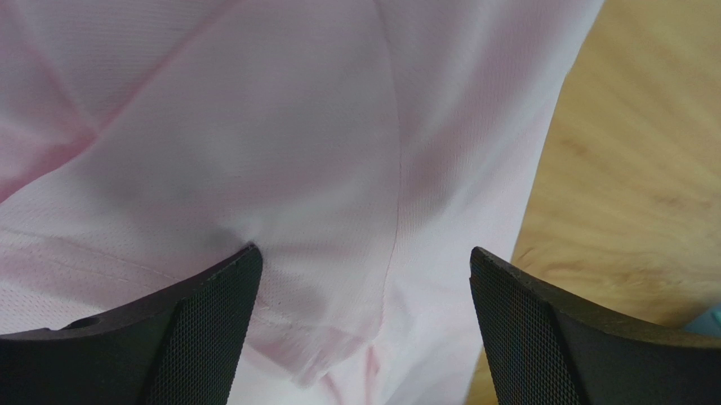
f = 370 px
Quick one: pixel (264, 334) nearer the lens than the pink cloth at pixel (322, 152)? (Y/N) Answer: N
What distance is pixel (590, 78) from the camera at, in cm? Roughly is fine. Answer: 16 cm
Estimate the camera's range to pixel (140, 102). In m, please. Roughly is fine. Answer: 0.10 m
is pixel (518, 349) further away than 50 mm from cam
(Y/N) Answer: Y
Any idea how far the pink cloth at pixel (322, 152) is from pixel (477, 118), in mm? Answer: 64 mm
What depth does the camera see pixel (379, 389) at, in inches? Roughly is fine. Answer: 11 in
